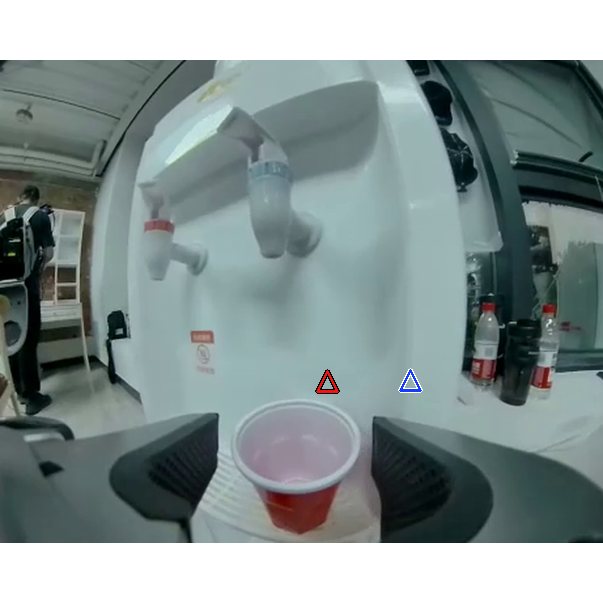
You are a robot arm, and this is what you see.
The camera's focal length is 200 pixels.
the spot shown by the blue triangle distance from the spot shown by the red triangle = 56 mm.
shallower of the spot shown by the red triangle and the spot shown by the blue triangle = The spot shown by the blue triangle.
